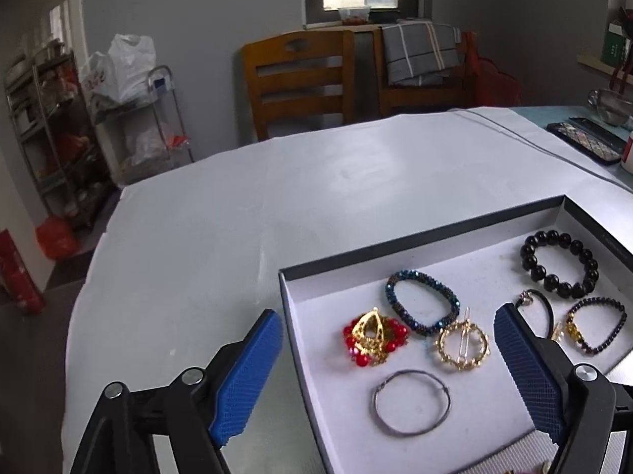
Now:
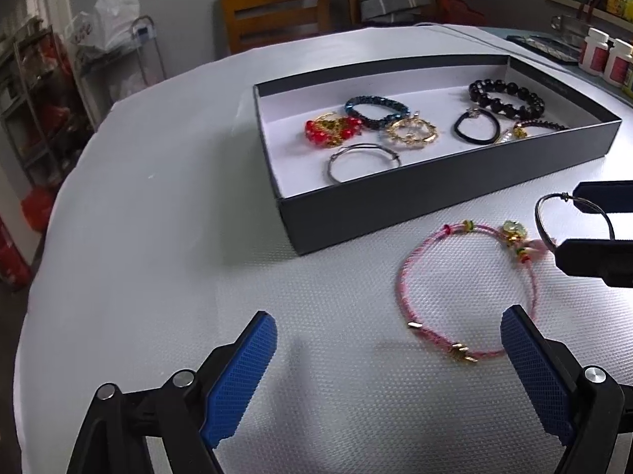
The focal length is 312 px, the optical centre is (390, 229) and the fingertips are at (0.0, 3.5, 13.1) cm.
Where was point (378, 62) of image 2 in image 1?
[422, 234]
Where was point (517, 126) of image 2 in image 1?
[571, 319]
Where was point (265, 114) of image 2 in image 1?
[295, 296]
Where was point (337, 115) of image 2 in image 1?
[379, 314]
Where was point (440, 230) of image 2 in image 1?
out of view
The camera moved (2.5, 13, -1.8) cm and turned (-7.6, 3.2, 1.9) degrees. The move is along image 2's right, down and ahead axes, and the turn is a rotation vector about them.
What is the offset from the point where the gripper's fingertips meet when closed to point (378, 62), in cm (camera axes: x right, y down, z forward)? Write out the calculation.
In image 1: (422, 234)
Lens distortion: too large to triangulate
Depth by eye ~ 26.8 cm
Right of the camera ~ -1.1 cm
Down from the camera ~ -16.0 cm
Offset = (right, down, depth) - fingertips = (-1.1, -16.0, 26.8) - (0.0, 3.5, 13.1) = (-1.1, -19.5, 13.7) cm
Is that point where the fingertips would close? no
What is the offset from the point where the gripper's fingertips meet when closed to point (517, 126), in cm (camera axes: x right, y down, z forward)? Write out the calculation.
In image 1: (571, 319)
Lens distortion: too large to triangulate
Depth by eye ~ 24.9 cm
Right of the camera ~ 11.3 cm
Down from the camera ~ -9.1 cm
Offset = (right, down, depth) - fingertips = (11.3, -9.1, 24.9) - (0.0, 3.5, 13.1) = (11.3, -12.6, 11.8) cm
Is that point where the fingertips would close? no
